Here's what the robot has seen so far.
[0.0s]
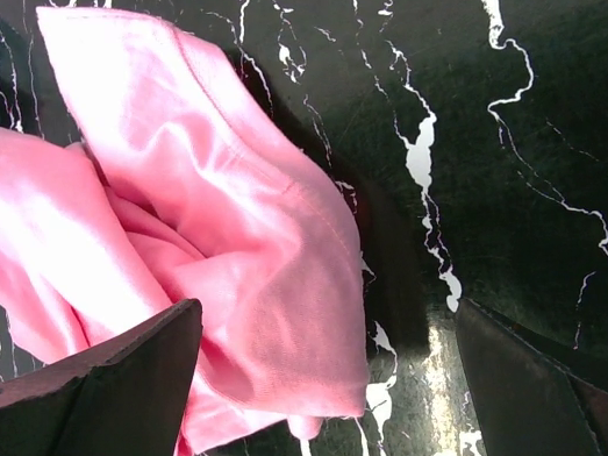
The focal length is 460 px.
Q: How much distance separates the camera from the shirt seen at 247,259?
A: 0.172 m
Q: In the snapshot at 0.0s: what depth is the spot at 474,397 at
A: 0.126 m
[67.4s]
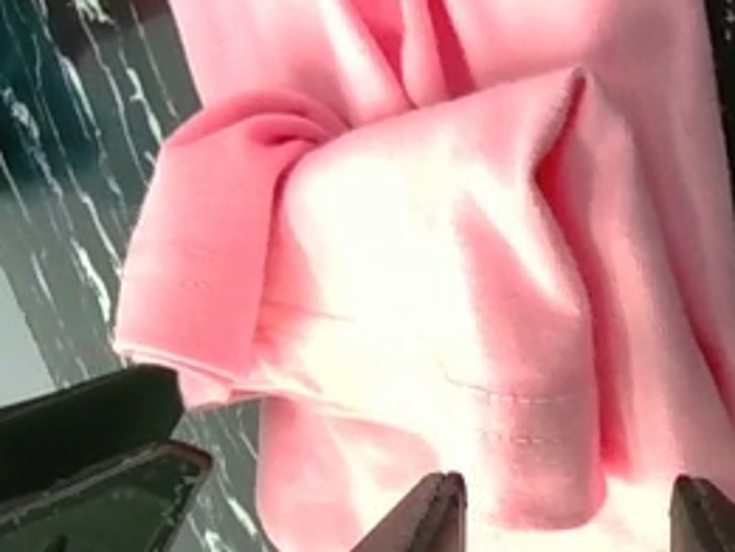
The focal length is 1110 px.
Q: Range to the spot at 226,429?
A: 0.460 m
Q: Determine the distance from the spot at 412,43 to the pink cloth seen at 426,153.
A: 0.038 m
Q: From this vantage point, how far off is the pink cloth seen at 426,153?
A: 0.165 m
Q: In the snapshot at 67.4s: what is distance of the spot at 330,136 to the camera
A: 0.224 m
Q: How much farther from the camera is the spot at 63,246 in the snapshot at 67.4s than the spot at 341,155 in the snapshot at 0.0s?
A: 0.378 m
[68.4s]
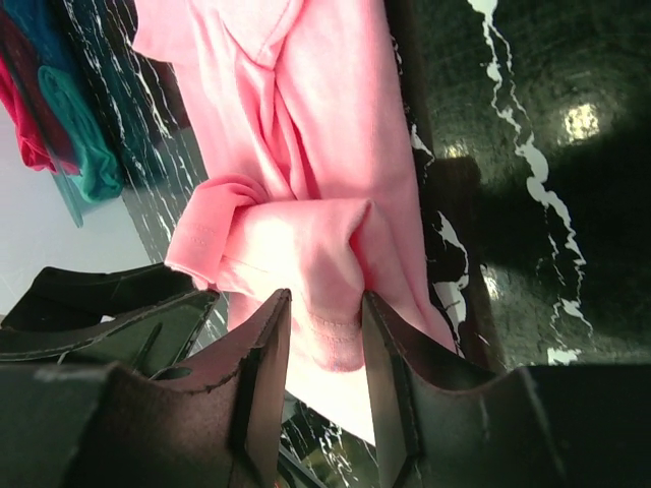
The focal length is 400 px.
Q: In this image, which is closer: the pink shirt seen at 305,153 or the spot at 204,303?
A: the pink shirt seen at 305,153
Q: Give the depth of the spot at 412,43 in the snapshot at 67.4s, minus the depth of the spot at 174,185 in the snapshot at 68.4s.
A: -0.201 m
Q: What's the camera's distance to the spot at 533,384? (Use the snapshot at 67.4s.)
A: 0.154 m
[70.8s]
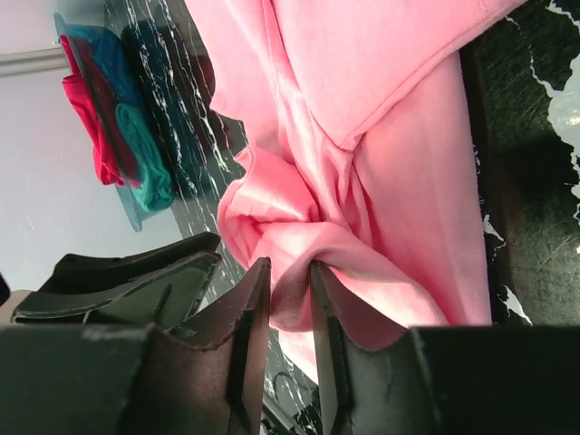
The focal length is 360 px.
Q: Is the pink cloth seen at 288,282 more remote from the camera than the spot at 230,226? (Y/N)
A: N
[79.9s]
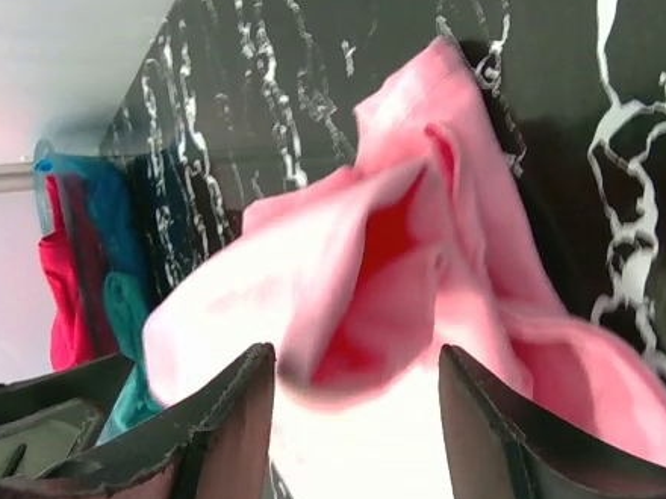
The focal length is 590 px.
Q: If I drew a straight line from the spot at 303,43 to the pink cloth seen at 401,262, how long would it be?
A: 0.174 m
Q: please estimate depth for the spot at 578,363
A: 0.175 m
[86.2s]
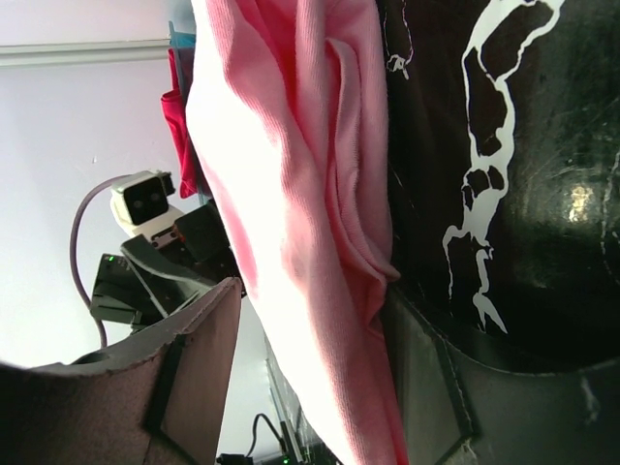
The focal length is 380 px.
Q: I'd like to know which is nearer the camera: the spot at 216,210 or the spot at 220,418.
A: the spot at 220,418
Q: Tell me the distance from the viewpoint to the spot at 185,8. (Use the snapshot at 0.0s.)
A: 0.254 m
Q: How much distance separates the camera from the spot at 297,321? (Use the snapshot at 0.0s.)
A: 0.161 m
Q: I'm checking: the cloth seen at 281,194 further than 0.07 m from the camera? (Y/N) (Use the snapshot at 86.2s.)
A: Y
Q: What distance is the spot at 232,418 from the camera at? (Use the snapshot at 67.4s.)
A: 0.446 m
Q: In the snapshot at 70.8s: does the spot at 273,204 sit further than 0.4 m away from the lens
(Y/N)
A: N
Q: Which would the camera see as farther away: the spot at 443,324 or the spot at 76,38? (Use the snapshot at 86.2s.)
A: the spot at 76,38
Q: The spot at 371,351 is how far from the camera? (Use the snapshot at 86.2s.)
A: 0.134 m
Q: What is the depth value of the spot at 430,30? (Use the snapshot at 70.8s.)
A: 0.121 m
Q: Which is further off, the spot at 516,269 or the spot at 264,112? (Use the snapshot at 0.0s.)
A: the spot at 264,112
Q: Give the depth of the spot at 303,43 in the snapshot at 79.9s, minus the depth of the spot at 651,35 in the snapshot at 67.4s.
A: 0.160 m
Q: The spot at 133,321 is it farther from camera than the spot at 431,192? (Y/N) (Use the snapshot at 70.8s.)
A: Y
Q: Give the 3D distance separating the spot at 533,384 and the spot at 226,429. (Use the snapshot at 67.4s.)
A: 0.319 m
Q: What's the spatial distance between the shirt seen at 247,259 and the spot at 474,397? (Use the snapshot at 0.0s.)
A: 0.092 m
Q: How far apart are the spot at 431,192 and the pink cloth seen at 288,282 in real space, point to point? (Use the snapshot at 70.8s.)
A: 0.069 m
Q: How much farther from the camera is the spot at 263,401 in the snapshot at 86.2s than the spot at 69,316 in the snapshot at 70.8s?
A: 0.744 m
